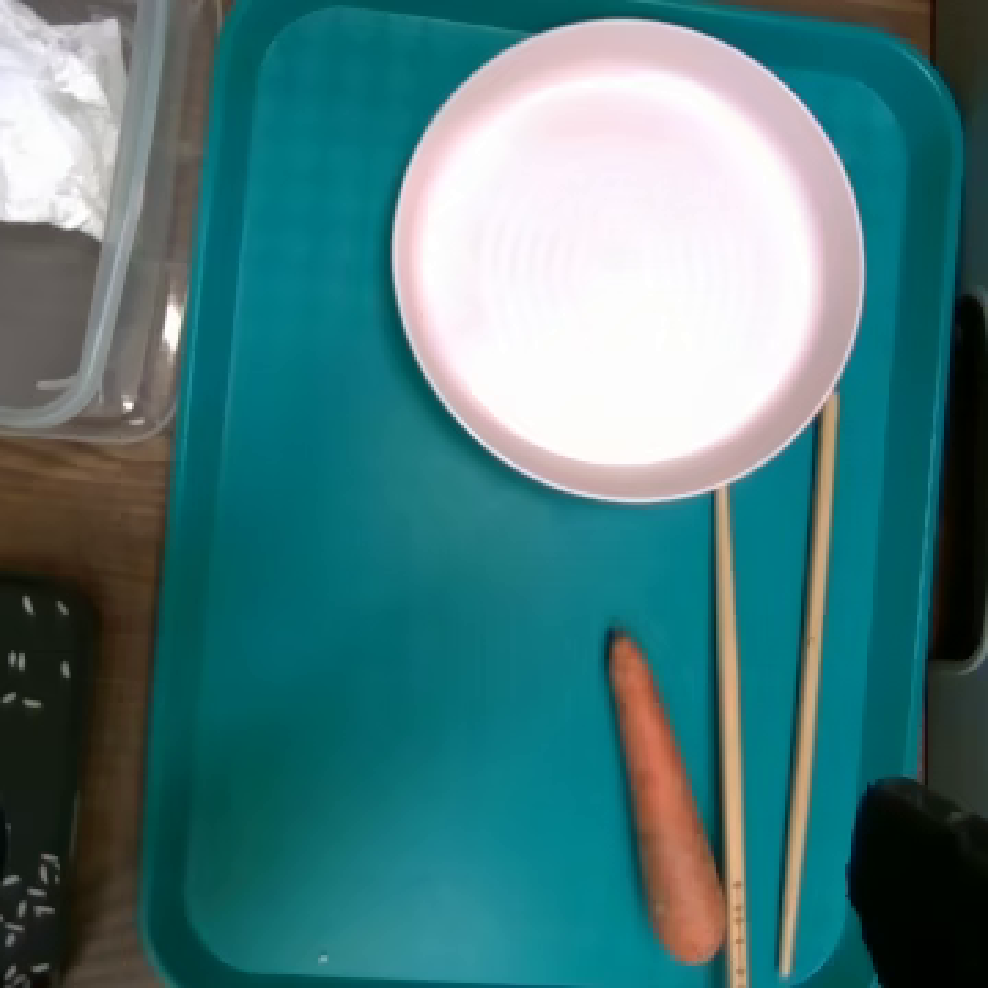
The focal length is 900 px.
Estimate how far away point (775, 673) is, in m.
0.365
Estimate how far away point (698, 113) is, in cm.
35.8
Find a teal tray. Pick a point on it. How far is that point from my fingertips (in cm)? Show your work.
Where the fingertips would meet: at (422, 811), depth ≈ 9.5 cm
Teal tray: at (388, 849), depth ≈ 35.0 cm
Forward = object depth - fingertip depth = 35.0 - 9.5 = 25.5 cm
Right of the fingertips ≈ -1.6 cm
Down from the fingertips ≈ 10.5 cm
Total distance = √(forward² + right² + down²) = √(25.5² + (-1.6)² + 10.5²) = 27.6 cm
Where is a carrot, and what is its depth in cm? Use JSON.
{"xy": [681, 879], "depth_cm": 33.6}
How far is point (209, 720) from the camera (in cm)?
34.5
